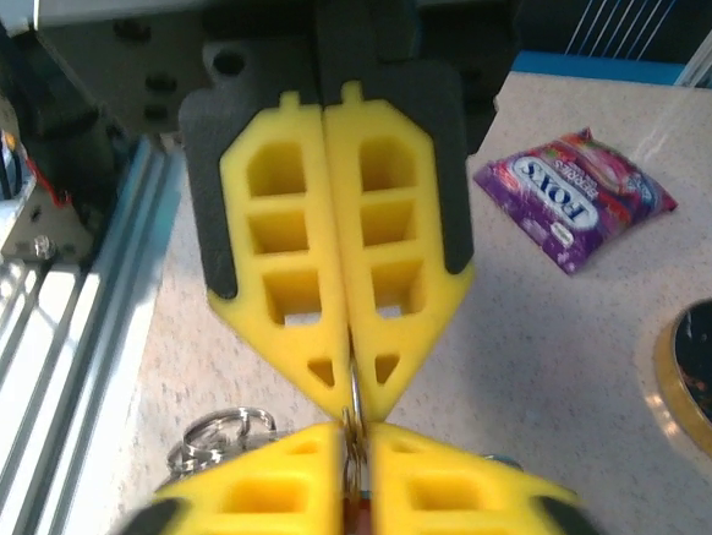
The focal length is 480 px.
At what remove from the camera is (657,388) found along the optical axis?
0.371 m

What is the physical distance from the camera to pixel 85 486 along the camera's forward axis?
29.2cm

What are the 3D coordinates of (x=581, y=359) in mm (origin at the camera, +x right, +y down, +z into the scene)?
(179, 73, 380)

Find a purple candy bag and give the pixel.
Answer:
(574, 202)

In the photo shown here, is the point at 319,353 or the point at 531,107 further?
the point at 531,107

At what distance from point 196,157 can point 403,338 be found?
0.051 m

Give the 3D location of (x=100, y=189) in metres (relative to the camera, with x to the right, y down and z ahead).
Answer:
(-0.220, -0.068, 0.409)

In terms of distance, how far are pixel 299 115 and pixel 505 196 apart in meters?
0.412

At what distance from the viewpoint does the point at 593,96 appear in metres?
0.618

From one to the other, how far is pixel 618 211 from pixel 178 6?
0.457 m

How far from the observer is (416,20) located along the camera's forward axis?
91mm

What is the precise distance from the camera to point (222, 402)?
0.327m

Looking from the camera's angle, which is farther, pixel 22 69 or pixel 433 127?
pixel 22 69

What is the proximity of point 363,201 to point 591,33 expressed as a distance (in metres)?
0.737

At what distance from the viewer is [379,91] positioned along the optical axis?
0.291ft

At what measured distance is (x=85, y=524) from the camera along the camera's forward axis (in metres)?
0.279

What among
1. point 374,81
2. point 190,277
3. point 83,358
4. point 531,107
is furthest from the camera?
point 531,107

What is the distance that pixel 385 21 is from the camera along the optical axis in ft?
0.295
